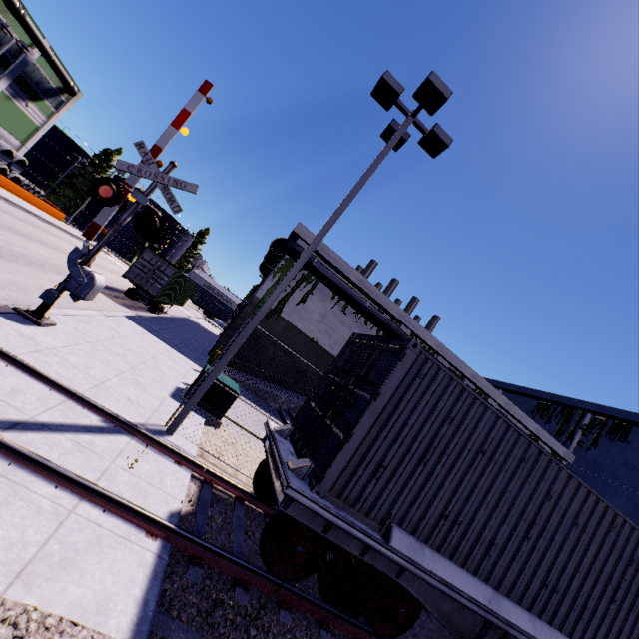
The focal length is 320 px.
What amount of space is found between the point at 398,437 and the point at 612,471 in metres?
32.0

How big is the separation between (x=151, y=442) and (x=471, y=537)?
5.82 meters

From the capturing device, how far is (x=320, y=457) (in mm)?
4941

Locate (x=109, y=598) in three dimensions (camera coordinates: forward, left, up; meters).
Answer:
(3.00, 1.98, -2.62)

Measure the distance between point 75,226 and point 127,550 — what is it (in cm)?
6509

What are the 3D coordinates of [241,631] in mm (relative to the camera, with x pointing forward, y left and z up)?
(3756, 921, -3668)

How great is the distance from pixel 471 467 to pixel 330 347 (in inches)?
712

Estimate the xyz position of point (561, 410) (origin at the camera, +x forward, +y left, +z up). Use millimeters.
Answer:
(31672, -24001, -9056)

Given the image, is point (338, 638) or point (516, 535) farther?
point (516, 535)

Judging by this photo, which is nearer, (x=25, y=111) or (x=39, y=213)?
(x=39, y=213)

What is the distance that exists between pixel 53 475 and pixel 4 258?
39.4 feet

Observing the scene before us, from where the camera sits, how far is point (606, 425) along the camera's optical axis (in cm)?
2778

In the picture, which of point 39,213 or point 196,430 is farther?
point 39,213

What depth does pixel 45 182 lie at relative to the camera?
59031 millimetres

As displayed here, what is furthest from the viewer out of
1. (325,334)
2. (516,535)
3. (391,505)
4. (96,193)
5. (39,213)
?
(39,213)

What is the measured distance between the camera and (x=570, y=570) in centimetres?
575

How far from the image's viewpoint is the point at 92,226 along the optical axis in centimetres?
798

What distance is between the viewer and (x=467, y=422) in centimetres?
517

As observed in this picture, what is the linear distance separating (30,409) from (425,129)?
1023 centimetres

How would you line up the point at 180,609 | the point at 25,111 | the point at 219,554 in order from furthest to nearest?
the point at 25,111, the point at 219,554, the point at 180,609

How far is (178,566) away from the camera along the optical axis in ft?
13.0

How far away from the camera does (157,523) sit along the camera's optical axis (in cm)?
411

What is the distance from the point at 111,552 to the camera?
3445 mm
